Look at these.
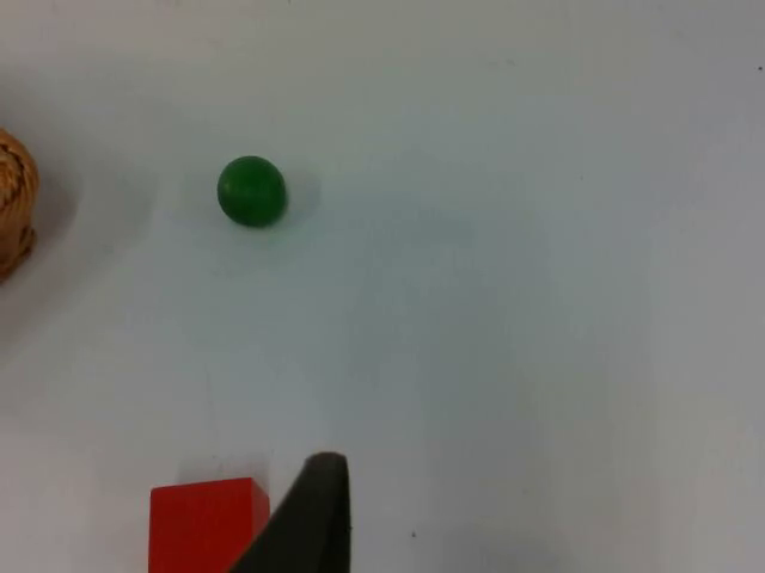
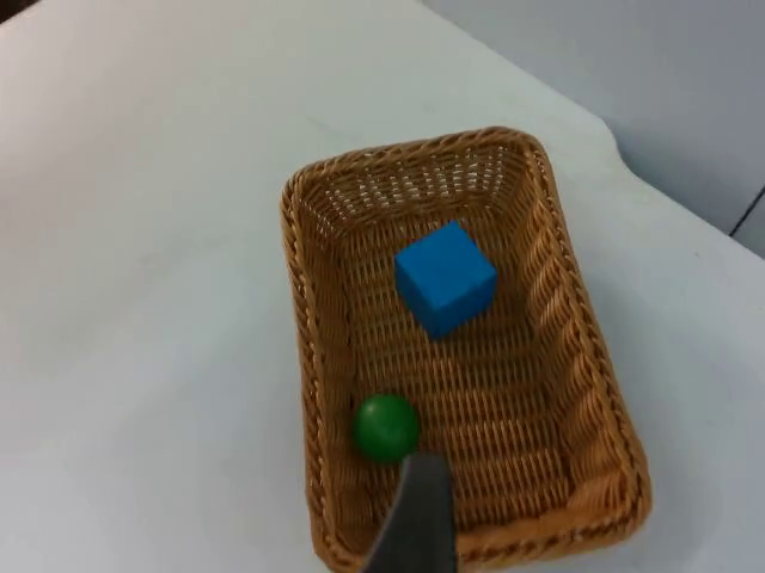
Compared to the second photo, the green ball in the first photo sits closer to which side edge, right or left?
left

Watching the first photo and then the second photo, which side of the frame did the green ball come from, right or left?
left

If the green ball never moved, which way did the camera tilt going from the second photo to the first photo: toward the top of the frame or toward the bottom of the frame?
toward the bottom of the frame

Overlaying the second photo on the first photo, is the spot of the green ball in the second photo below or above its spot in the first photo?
below

